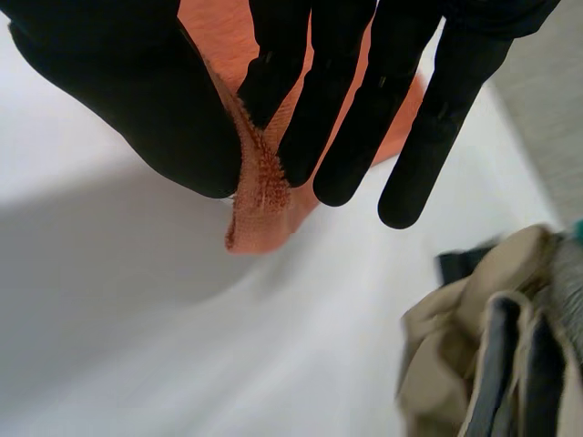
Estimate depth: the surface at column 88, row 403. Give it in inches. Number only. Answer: 6.0
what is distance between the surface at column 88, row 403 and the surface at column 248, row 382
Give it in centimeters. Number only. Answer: 7.5
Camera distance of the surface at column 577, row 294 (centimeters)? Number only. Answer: 20.5
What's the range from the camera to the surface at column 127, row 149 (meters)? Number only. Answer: 0.182
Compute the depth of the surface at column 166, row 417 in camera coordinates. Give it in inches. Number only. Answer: 6.5
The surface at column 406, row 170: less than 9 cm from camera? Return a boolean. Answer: False
